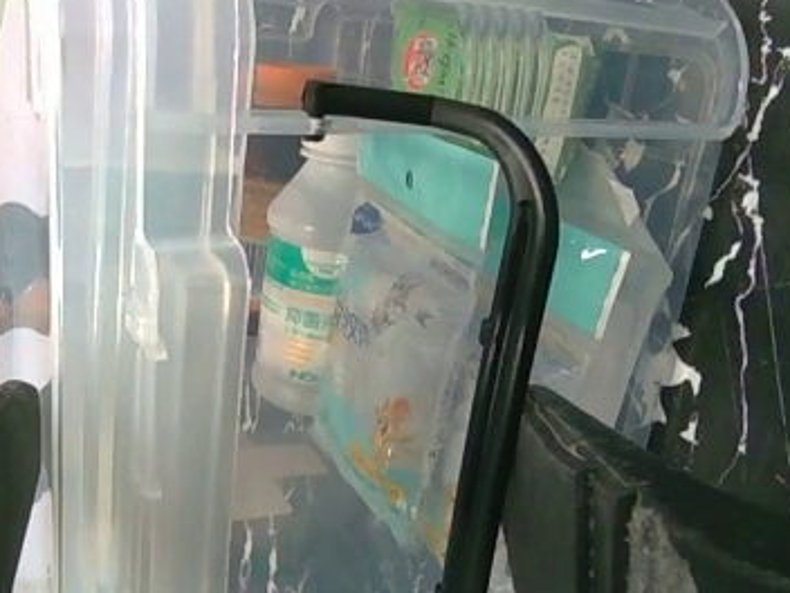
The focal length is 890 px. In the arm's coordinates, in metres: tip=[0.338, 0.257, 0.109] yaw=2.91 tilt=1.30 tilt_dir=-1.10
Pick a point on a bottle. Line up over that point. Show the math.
Bottle: at (290, 279)
Where the gripper would land: (688, 367)
Gap right in the image ≈ -0.109 m
Gap up in the image ≈ 0.016 m
Image right, in the arm's axes = (cos(yaw), sin(yaw)) = (cos(2.91), sin(2.91)) = (-0.973, 0.230)
Image up, in the arm's axes = (-sin(yaw), cos(yaw)) = (-0.230, -0.973)
Move = gap right · image right + gap up · image up = -0.109 · (-0.973, 0.230) + 0.016 · (-0.230, -0.973) = (0.102, -0.041) m
New position = tip + move = (0.338, 0.257) + (0.102, -0.041) = (0.440, 0.216) m
Length of the move = √(0.102² + (-0.041)²) = 0.110 m
Already lined up (within 0.02 m)? 0.110 ≥ 0.02, so no
